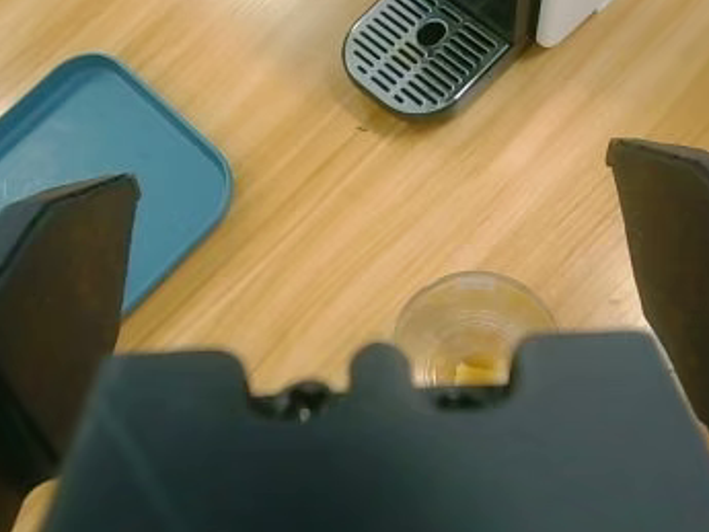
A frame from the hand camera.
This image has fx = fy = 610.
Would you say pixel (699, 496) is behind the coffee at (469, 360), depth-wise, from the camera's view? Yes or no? No.
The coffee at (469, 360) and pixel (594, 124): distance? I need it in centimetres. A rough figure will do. 15 centimetres.
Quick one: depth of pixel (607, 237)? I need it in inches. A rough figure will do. 13 inches.
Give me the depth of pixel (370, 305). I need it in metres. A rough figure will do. 0.34 metres.
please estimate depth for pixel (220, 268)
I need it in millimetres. 365 millimetres.
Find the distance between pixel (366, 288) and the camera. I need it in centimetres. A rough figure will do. 34 centimetres.
